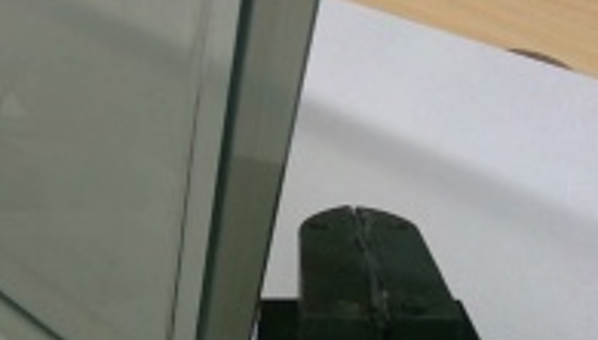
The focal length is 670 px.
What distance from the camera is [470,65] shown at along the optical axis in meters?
0.24

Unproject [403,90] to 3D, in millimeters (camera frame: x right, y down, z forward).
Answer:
(35, -27, 230)

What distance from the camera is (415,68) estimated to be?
0.24 m

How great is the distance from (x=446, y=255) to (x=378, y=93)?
7.0 centimetres

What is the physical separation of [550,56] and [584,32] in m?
0.03

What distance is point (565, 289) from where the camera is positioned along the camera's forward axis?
173 millimetres

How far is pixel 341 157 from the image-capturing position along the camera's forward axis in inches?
8.22

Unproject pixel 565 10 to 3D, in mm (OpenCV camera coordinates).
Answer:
(118, -70, 303)

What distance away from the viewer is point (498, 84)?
0.23 meters

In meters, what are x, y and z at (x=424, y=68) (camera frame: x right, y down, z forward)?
(0.044, -0.035, 0.237)

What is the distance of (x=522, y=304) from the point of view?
0.557ft

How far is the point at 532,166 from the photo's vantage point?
20.3 cm

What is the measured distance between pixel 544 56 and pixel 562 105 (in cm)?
6.7

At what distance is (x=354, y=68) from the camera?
23.8 cm

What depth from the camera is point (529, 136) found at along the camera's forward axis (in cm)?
21.2
